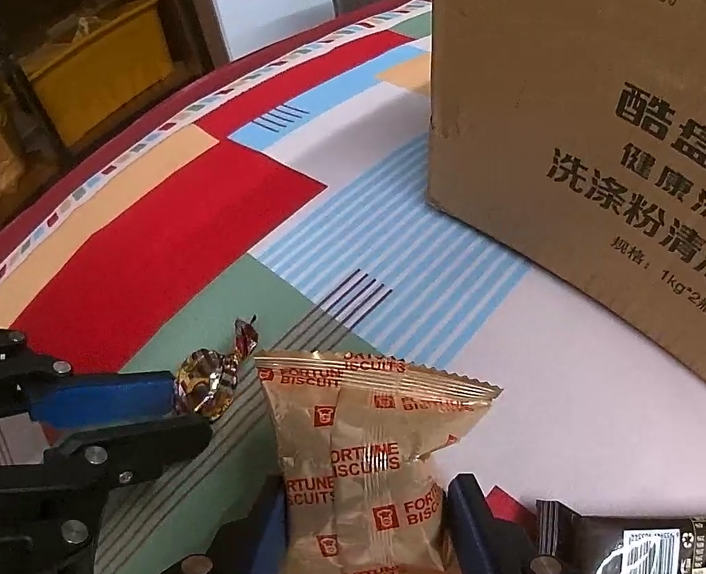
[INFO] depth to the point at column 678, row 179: 97 mm
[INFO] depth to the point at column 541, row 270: 173 mm
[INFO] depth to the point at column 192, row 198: 231 mm
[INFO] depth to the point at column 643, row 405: 132 mm
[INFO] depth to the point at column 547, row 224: 151 mm
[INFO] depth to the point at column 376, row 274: 182 mm
